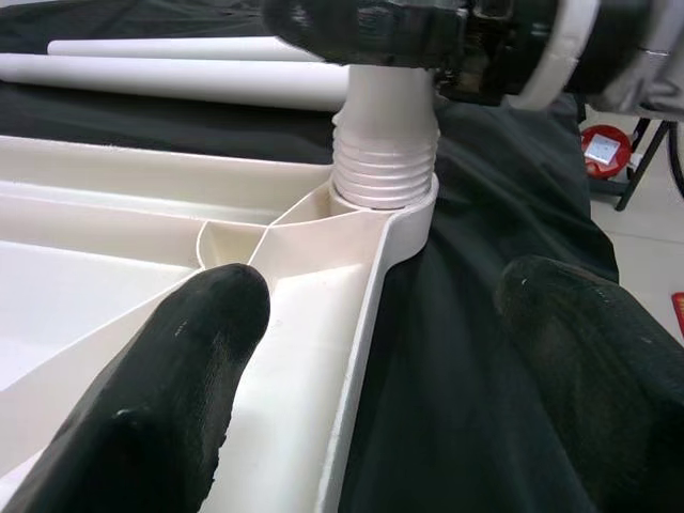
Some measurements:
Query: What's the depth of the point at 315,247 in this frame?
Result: It's roughly 18.9 centimetres from the lens.
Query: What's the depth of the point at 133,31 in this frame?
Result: It's roughly 43.4 centimetres from the lens.
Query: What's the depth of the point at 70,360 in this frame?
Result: It's roughly 13.8 centimetres from the lens.
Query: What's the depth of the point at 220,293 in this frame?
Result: It's roughly 8.1 centimetres from the lens.
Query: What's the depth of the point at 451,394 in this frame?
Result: It's roughly 16.4 centimetres from the lens.
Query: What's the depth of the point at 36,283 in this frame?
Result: It's roughly 19.3 centimetres from the lens.
